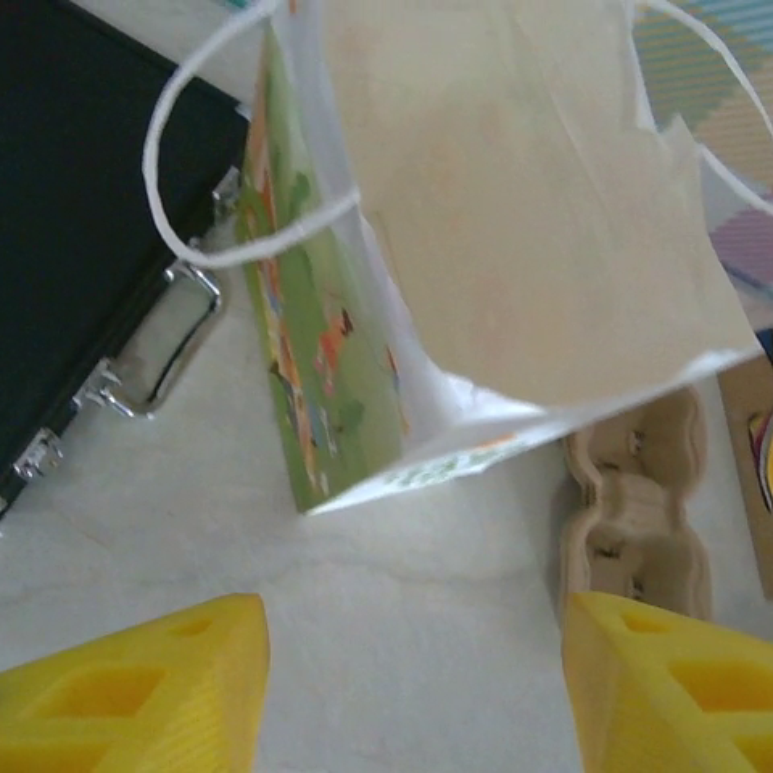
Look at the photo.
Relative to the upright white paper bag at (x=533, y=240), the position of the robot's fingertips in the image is lower.
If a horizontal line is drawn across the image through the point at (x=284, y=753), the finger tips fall above it.
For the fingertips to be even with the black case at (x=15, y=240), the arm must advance 26.8 centimetres.
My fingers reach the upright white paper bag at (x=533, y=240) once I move 3.6 centimetres to the right, 3.0 centimetres up and 11.7 centimetres forward.
